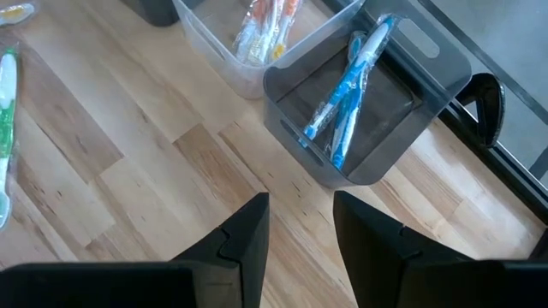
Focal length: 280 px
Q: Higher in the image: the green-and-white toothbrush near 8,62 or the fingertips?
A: In the image, the green-and-white toothbrush near 8,62 appears higher than the fingertips.
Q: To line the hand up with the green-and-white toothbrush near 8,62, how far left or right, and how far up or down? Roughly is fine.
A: Move 29 cm to the left and 4 cm up to align with the green-and-white toothbrush near 8,62.
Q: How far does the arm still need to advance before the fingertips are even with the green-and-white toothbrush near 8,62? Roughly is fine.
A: Approx. 20 cm.
